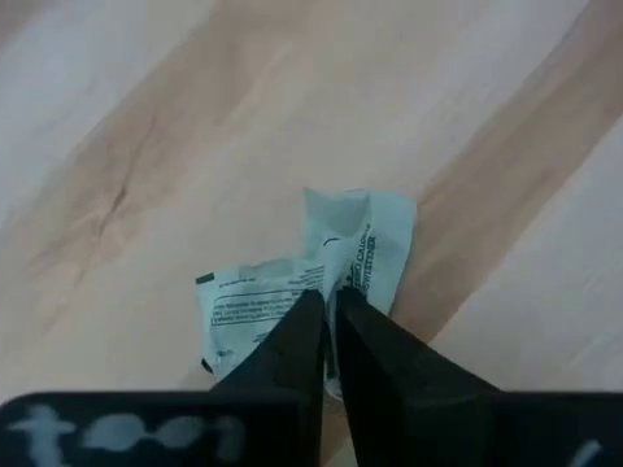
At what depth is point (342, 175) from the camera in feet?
0.423

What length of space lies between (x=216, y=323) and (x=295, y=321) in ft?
0.124

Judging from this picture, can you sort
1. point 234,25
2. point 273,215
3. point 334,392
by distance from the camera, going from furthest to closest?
1. point 234,25
2. point 273,215
3. point 334,392

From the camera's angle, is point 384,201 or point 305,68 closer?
point 384,201

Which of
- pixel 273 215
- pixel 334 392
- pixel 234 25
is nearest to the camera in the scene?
pixel 334 392

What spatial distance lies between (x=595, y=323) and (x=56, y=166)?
0.173 meters

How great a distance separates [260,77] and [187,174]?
1.64 inches

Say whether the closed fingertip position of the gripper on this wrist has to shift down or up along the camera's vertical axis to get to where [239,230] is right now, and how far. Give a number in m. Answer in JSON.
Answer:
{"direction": "up", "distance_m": 0.021}

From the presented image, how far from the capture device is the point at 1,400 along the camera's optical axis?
0.410ft

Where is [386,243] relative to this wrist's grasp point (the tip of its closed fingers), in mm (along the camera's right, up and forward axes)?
(14, 17, 5)

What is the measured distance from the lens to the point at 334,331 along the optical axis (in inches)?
3.73

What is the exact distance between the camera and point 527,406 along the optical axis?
0.036 m

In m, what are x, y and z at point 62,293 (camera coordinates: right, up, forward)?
(-0.080, -0.019, 0.132)

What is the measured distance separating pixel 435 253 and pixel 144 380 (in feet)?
0.300

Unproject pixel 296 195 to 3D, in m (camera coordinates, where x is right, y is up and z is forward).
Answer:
(-0.005, 0.012, 0.129)

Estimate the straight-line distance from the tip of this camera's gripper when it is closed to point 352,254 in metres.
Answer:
0.016

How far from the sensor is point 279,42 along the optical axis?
0.480 feet

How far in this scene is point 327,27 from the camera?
0.476 feet

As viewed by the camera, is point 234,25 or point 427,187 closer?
point 427,187

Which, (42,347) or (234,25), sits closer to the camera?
(42,347)

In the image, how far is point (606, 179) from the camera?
118mm

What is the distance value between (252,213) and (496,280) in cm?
7.2

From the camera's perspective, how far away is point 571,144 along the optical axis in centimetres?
12.2

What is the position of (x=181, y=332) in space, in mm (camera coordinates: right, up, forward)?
(-39, -29, 123)

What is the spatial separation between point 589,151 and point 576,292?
41 millimetres

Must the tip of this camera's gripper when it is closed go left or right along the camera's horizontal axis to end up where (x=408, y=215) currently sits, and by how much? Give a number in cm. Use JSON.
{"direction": "right", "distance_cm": 2.1}

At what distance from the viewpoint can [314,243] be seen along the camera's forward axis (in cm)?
11.9
